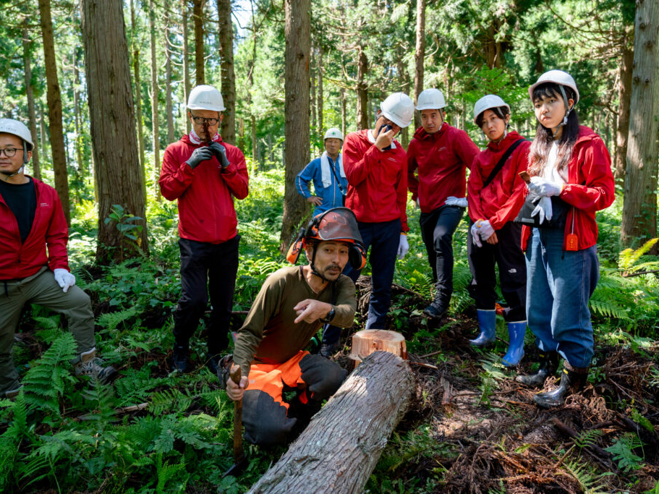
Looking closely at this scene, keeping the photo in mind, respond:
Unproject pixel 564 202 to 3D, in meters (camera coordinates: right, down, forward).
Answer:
(1.78, -0.33, 3.35)

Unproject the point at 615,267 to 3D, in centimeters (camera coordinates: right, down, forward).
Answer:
(452, 32, 699)

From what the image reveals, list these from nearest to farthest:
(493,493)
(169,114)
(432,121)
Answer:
(493,493) < (432,121) < (169,114)

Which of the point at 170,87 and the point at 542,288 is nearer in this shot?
the point at 542,288

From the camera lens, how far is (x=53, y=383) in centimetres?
315

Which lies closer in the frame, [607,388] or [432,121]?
[607,388]

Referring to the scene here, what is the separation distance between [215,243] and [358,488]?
2.51 meters

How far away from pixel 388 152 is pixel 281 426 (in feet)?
9.38

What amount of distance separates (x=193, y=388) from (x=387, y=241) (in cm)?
235

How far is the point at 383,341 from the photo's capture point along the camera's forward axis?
3795mm

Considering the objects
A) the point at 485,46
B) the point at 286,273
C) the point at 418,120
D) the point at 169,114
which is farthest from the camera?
the point at 169,114

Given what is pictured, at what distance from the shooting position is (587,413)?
3482 millimetres

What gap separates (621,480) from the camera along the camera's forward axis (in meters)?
2.80

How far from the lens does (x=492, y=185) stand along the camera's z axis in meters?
4.36

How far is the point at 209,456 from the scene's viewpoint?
313 centimetres

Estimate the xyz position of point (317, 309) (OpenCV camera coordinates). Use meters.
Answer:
(-0.08, 0.42, 2.97)

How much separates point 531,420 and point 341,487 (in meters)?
1.90

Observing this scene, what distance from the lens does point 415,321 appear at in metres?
5.15

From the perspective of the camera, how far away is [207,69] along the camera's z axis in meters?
35.7

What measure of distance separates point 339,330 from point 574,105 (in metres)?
2.90

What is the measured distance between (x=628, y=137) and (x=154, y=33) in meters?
17.1

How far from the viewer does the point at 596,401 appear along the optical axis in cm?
353

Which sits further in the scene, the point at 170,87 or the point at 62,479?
the point at 170,87
